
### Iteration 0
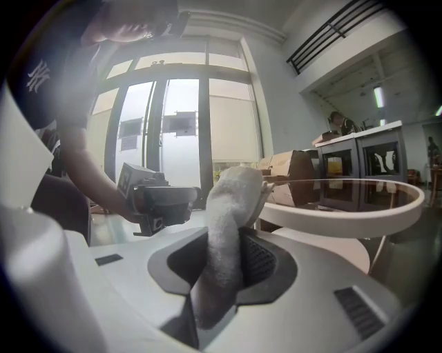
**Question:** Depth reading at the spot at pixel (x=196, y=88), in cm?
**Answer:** Roughly 155 centimeters.

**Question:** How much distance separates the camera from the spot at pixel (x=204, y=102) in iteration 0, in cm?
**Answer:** It's 154 centimeters away.


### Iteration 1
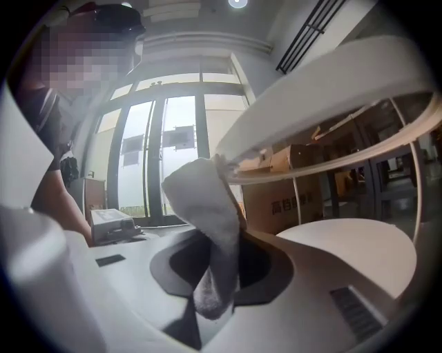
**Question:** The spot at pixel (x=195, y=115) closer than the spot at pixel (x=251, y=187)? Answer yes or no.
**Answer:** No.

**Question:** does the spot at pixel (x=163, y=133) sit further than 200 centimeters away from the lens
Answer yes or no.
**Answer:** No.

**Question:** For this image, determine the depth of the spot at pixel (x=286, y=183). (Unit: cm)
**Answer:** 60 centimeters.

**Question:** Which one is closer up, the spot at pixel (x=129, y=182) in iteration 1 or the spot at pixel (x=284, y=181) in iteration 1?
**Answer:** The spot at pixel (x=284, y=181) in iteration 1 is nearer.

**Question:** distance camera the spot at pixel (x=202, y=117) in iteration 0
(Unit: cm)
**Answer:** Looks like 153 centimeters.

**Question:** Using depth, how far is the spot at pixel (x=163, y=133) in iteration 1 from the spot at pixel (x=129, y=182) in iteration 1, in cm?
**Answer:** Close to 97 centimeters.

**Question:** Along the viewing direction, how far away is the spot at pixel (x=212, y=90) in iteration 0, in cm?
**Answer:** Around 165 centimeters.

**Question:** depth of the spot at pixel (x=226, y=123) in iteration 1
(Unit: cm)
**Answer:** The depth is 183 centimeters.

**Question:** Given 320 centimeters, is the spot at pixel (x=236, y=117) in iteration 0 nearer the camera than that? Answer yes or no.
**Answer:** Yes.

